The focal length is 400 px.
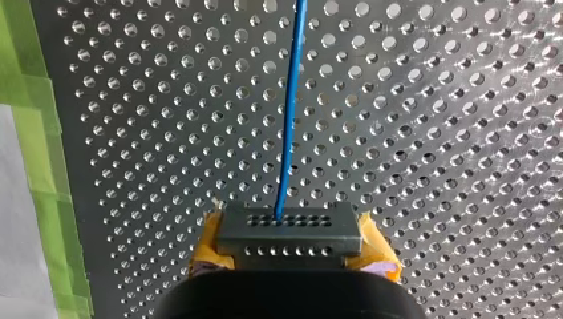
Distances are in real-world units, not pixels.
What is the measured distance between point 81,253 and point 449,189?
34.2cm

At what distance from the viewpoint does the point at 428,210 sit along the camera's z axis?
318mm

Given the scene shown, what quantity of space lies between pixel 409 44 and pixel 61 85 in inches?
10.24

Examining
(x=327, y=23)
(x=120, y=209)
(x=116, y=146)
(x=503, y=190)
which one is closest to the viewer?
(x=327, y=23)

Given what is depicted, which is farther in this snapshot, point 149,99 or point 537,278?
point 537,278

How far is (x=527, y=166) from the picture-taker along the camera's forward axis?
29.0 centimetres

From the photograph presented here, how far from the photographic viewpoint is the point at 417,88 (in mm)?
275

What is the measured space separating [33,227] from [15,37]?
0.600 feet

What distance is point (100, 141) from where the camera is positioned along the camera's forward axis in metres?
0.330

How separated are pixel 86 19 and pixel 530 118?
1.040 feet

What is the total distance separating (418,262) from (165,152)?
0.232 meters

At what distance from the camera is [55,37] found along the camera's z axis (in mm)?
295

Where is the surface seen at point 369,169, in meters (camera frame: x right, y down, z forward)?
(0.067, -0.001, 0.308)

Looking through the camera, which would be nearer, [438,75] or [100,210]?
[438,75]

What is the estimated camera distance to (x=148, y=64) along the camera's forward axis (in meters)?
0.294

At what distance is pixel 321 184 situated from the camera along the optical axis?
1.050 ft

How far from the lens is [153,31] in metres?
0.283

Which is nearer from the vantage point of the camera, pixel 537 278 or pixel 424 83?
pixel 424 83

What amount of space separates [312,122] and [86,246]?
0.254 metres

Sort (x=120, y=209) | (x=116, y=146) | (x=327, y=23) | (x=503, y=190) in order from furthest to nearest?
(x=120, y=209), (x=116, y=146), (x=503, y=190), (x=327, y=23)

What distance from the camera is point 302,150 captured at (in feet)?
1.014

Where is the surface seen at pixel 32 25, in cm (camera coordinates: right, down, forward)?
(-18.4, -10.6, 29.3)

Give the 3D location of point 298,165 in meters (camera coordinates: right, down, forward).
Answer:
(0.012, -0.004, 0.315)
